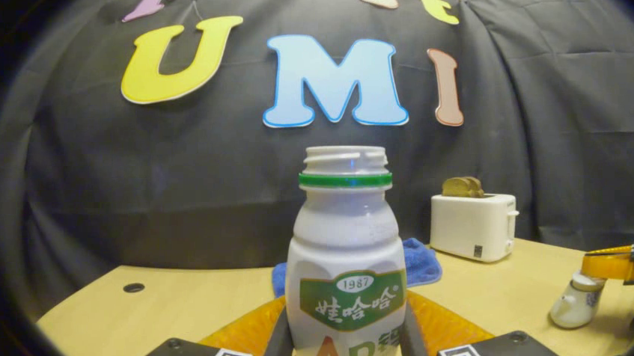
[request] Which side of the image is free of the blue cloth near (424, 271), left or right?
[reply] Left.
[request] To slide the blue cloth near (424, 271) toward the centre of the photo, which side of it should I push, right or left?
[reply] Right.
